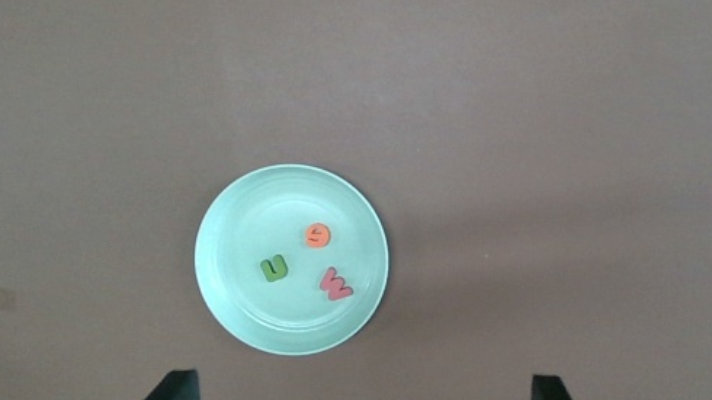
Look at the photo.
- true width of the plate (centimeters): 19.9
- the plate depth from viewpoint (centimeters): 59.2
